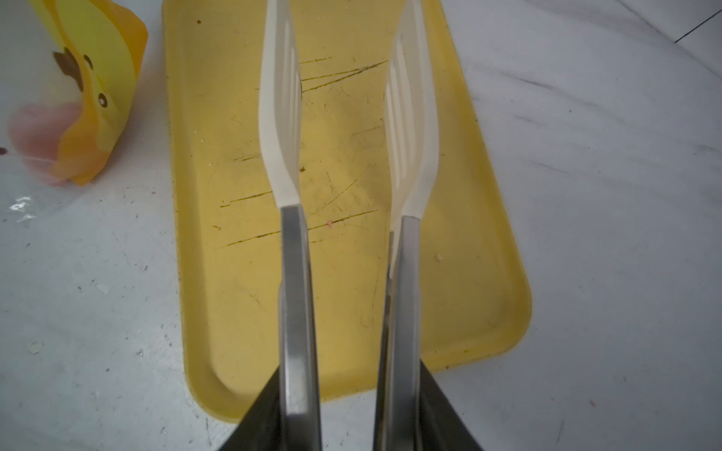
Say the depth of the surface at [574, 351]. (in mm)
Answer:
174 mm
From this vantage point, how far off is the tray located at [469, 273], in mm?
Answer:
178 mm
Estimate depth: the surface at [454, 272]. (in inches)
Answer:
7.0 in
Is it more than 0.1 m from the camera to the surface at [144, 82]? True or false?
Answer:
true
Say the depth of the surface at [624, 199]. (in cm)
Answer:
20.0 cm
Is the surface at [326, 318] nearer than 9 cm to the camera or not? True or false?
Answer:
false
